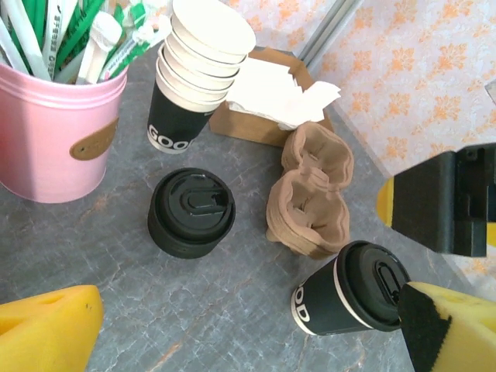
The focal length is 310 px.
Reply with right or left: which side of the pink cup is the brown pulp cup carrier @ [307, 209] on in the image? right
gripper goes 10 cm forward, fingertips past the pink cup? No.
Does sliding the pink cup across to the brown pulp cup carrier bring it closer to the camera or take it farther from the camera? farther
